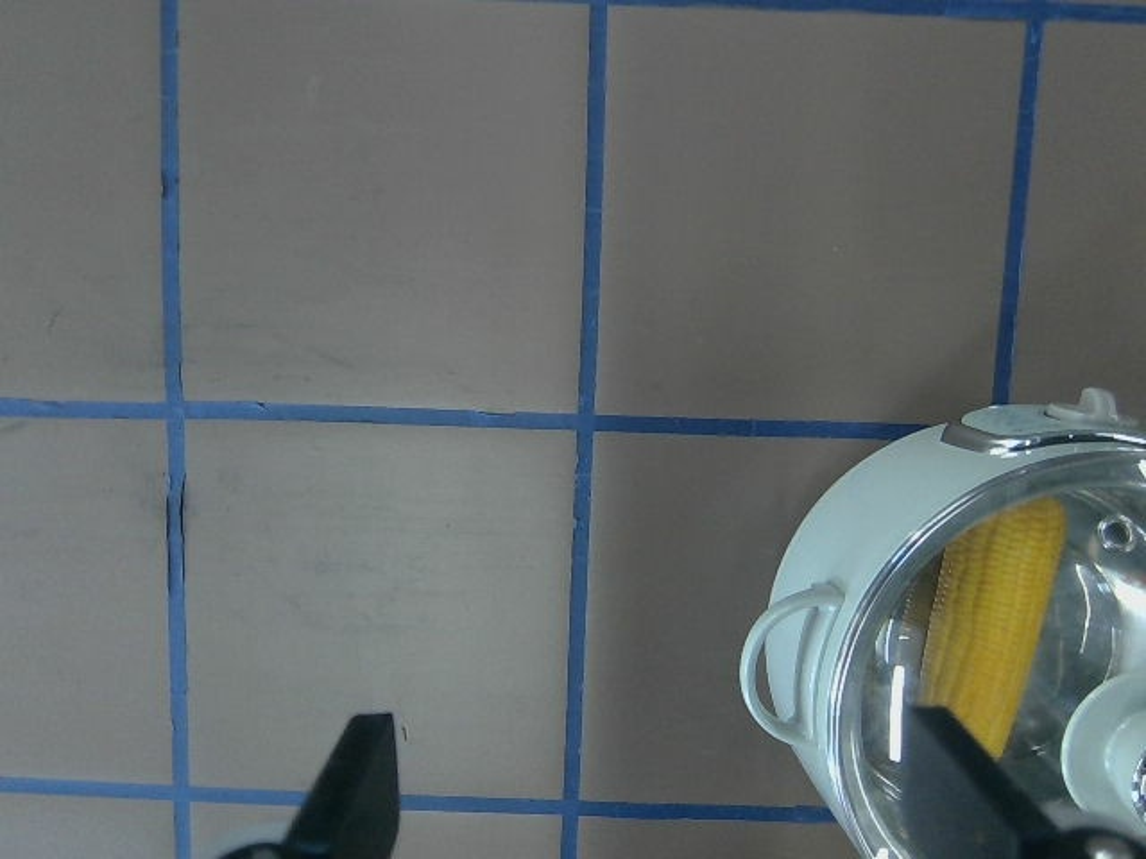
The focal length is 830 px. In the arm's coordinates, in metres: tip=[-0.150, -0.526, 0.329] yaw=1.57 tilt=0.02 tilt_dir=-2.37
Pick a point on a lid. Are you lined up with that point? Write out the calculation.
Lid: at (1005, 618)
Going straight down, the gripper lands at: (606, 478)
Gap right in the image ≈ 0.188 m
Gap up in the image ≈ -0.055 m
Image right, in the arm's axes = (cos(yaw), sin(yaw)) = (cos(1.57), sin(1.57)) = (0.001, 1.000)
Image up, in the arm's axes = (-sin(yaw), cos(yaw)) = (-1.000, 0.001)
Move = gap right × image right + gap up × image up = 0.188 × (0.001, 1.000) + (-0.055) × (-1.000, 0.001) = (0.055, 0.188) m
Goal = tip + move = (-0.150, -0.526) + (0.055, 0.188) = (-0.095, -0.338) m
Distance to move = √(0.055² + 0.188²) = 0.196 m
Lined up (within 0.02 m)? 0.196 ≥ 0.02, so no
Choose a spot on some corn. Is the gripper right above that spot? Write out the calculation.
Corn: at (1000, 564)
Going straight down, the gripper lands at: (606, 478)
Gap right in the image ≈ 0.186 m
Gap up in the image ≈ -0.030 m
Image right, in the arm's axes = (cos(yaw), sin(yaw)) = (cos(1.57), sin(1.57)) = (0.001, 1.000)
Image up, in the arm's axes = (-sin(yaw), cos(yaw)) = (-1.000, 0.001)
Move = gap right × image right + gap up × image up = 0.186 × (0.001, 1.000) + (-0.030) × (-1.000, 0.001) = (0.030, 0.186) m
Goal = tip + move = (-0.150, -0.526) + (0.030, 0.186) = (-0.120, -0.340) m
Distance to move = √(0.030² + 0.186²) = 0.188 m
Lined up (within 0.02 m)? 0.188 ≥ 0.02, so no
